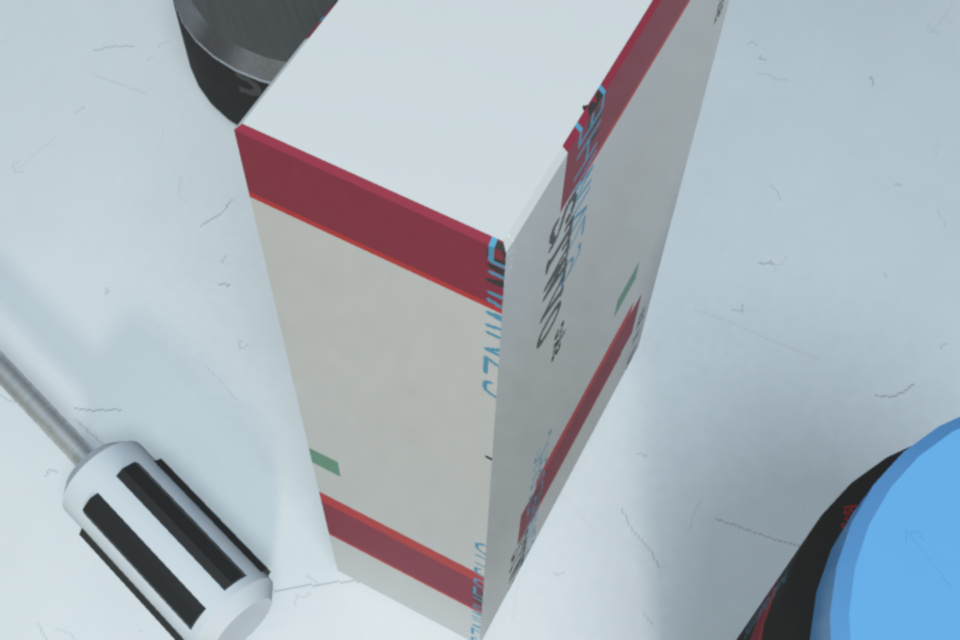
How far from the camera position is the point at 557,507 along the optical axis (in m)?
0.306

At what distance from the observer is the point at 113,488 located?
11.12 inches

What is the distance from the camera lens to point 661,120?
0.208m

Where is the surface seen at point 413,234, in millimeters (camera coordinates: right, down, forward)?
(-8, -10, 155)

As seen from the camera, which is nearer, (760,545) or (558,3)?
(558,3)

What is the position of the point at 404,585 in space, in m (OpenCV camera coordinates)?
(-0.016, 0.057, 0.280)

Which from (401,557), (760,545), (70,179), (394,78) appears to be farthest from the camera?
(70,179)

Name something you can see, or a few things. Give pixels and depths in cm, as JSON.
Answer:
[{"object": "screwdriver", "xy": [153, 530], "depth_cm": 27.8}]

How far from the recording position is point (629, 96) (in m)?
0.175

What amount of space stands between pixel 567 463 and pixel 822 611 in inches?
4.74

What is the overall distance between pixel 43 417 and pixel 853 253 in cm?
20.8

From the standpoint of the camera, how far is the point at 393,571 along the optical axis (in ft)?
0.902

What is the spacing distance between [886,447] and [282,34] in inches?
7.17

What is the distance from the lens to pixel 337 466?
23.7 centimetres

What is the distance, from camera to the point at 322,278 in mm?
177

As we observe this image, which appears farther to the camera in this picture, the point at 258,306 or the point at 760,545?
the point at 258,306

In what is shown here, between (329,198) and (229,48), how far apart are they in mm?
186

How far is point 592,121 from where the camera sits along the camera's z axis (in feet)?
0.525
